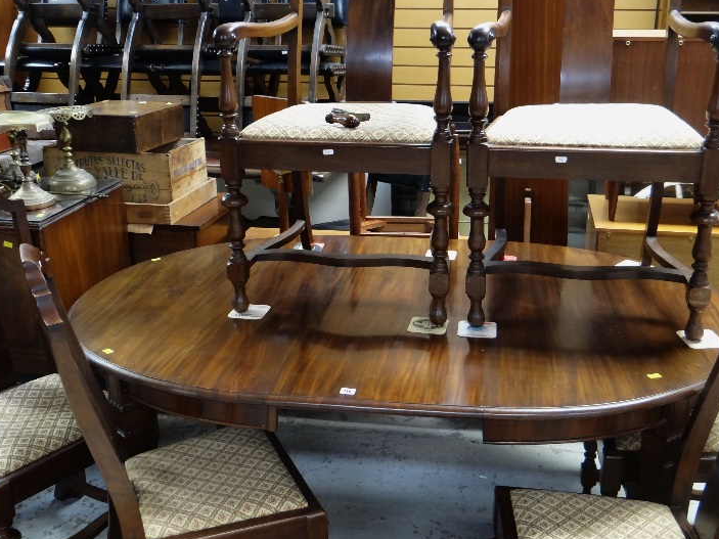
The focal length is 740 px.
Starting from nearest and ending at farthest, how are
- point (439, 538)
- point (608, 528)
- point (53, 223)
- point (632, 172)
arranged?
point (608, 528) < point (632, 172) < point (439, 538) < point (53, 223)

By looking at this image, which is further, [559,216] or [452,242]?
[559,216]

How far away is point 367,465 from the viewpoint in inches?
90.0

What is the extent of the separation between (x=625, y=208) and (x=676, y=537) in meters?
1.93

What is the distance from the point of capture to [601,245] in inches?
110

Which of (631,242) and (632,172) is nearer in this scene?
(632,172)

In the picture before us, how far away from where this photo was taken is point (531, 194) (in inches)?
110

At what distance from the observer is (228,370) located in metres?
1.50

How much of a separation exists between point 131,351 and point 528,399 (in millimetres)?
827

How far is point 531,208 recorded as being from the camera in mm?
2796

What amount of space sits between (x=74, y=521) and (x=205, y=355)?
85 centimetres

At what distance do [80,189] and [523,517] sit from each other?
6.20ft

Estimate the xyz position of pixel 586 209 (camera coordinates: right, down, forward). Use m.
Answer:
(1.46, -0.39, 4.69)

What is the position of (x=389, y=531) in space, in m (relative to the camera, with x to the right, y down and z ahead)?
(0.08, 0.70, 2.01)

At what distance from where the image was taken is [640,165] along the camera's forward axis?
155 centimetres

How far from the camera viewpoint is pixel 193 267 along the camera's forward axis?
7.02ft

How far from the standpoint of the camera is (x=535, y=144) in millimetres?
1595

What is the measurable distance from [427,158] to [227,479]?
2.59 ft

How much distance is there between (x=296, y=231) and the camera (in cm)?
224

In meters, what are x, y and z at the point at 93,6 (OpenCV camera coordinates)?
(-1.62, -1.60, 4.49)

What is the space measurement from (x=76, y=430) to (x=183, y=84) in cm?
388

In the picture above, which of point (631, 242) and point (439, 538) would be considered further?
point (631, 242)

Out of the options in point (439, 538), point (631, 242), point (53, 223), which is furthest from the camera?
point (631, 242)
